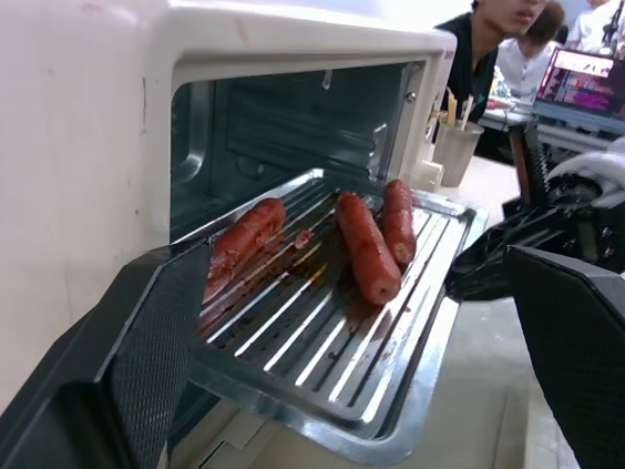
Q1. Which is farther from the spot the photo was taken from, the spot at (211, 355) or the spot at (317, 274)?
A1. the spot at (317, 274)

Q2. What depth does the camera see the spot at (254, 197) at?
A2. 33.6 cm

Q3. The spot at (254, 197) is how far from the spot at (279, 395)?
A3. 18.7 cm

